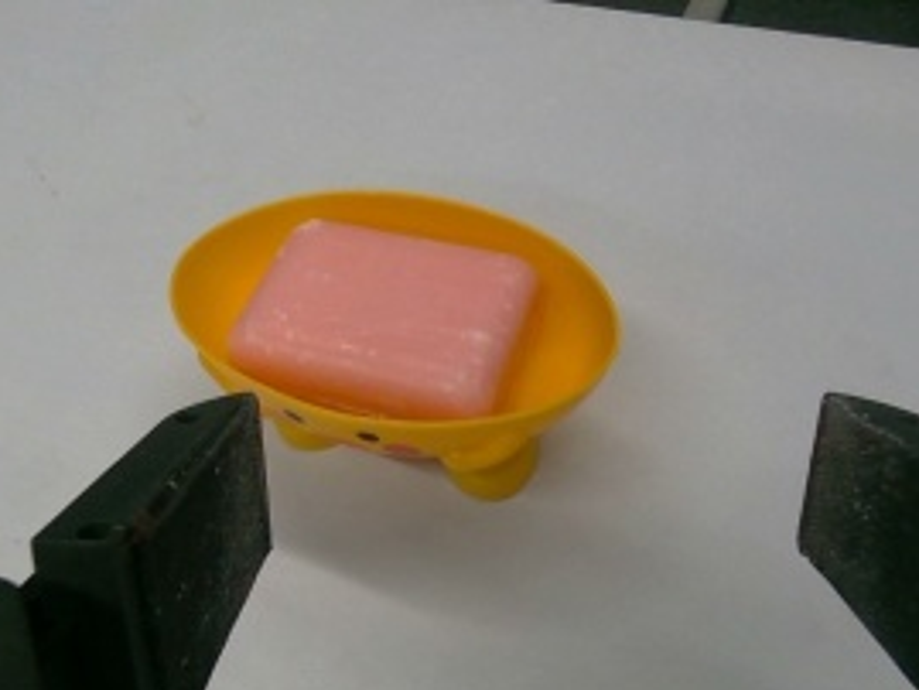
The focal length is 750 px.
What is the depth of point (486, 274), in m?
0.200
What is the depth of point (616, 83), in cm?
32.3
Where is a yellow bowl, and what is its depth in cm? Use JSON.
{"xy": [486, 449], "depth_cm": 18.8}
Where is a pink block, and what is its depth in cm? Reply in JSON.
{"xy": [377, 329], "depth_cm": 19.4}
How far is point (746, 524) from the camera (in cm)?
21.3
